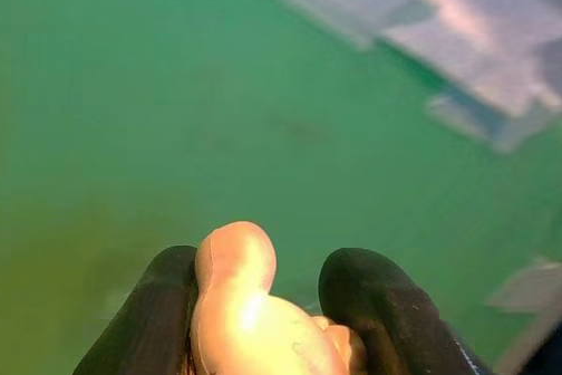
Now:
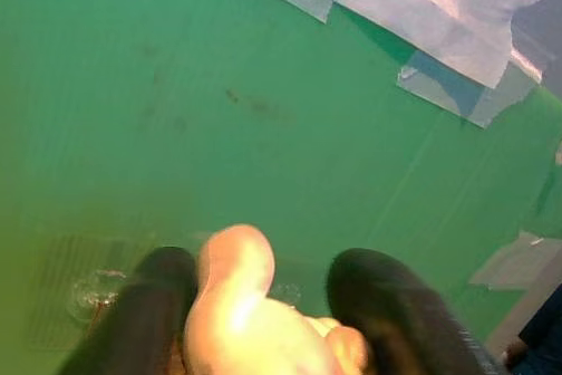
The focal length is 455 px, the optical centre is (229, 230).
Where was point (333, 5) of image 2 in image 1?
[372, 37]
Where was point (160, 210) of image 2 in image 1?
[197, 225]
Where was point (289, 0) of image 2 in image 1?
[332, 31]
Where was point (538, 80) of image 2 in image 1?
[558, 112]
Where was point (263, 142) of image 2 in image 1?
[299, 163]
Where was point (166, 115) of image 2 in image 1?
[211, 135]
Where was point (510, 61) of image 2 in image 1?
[534, 93]
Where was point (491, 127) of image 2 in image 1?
[512, 155]
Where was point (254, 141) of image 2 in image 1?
[291, 162]
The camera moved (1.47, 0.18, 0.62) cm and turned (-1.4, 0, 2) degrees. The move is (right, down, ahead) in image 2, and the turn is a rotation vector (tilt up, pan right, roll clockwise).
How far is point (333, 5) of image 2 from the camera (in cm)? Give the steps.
In image 1: (372, 37)
Lens distortion: small
With the camera's turn undone = (372, 37) rotated by (1.4, 0, -2) degrees = (366, 19)
Parallax in x = 366 - 333 = 33 px
Pixels from centre = 366 - 229 = 137 px
Depth = (focal length * move right - pixels from centre * move ahead) / parallax = (455 * 1.47 - 137 * 0.62) / 33 = (668.85 - 84.94) / 33 = 583.91 / 33 = 17.7 cm
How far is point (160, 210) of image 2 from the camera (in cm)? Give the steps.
In image 1: (197, 225)
Lens distortion: small
With the camera's turn undone = (197, 225) rotated by (1.4, 0, -2) degrees = (197, 215)
Parallax in x = 197 - 160 = 37 px
Pixels from centre = 197 - 229 = -32 px
Depth = (focal length * move right - pixels from centre * move ahead) / parallax = (455 * 1.47 - (-32) * 0.62) / 37 = (668.85 - (-19.84)) / 37 = 688.69 / 37 = 18.6 cm
